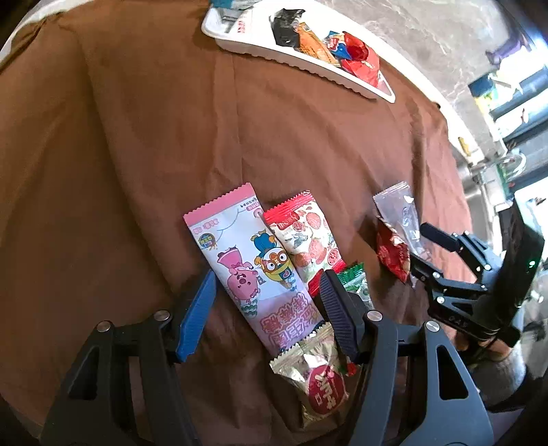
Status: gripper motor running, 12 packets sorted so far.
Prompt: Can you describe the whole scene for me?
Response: Several small, brightly coloured packets are scattered on a brown cloth, and a white tray at the back holds more of them. Black gripper fingers reach in from the bottom, and another dark gripper is visible on the right.

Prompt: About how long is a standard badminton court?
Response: About 13.4 metres

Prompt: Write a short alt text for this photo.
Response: Colourful small packets lie on a brown cloth, with black gripper fingers in front and a white tray behind.

Prompt: What's the camera depth reading for the pink cartoon snack packet at 246,260 in centimetres? Leave out the unit.
Response: 14.8

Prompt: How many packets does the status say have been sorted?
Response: The status says 12 packets have been sorted.

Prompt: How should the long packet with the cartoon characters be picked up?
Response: Pinch it gently across its narrow width so the soft wrapper and its contents aren't crushed.

